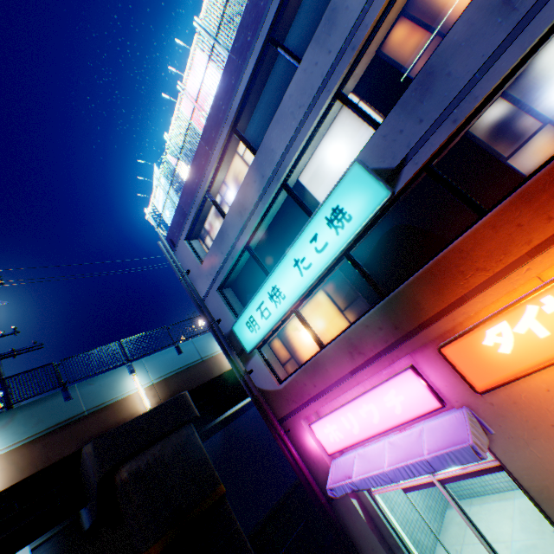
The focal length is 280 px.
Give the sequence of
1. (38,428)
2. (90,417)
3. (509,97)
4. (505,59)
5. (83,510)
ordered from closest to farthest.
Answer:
1. (505,59)
2. (509,97)
3. (38,428)
4. (90,417)
5. (83,510)

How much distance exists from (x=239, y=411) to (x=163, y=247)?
28.6m

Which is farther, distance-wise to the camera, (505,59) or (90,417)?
(90,417)

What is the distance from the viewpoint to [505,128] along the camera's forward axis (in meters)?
5.43

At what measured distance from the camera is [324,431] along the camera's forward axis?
9266mm

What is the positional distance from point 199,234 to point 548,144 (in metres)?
11.7

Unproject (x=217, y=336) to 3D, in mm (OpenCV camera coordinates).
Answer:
(-2544, 2544, 11883)

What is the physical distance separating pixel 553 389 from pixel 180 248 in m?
13.1

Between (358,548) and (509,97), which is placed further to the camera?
(358,548)

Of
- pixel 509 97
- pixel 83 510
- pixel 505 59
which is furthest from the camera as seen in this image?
pixel 83 510

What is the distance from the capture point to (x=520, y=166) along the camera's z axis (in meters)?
5.38

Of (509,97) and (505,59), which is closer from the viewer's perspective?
(505,59)

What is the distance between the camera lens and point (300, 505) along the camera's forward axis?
922 inches

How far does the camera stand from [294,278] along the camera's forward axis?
28.6ft

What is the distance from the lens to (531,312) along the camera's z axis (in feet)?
17.2

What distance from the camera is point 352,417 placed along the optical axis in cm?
839

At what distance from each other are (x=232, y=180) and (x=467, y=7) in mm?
7897

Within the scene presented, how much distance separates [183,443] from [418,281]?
1148cm

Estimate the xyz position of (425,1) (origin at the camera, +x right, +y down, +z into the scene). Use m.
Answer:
(3.16, -5.86, 5.89)

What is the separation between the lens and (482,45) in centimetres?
497

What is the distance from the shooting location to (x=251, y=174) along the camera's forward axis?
9.27m

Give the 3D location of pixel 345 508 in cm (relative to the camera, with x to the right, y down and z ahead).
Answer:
(227, 763, 912)

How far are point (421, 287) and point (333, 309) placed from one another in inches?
117
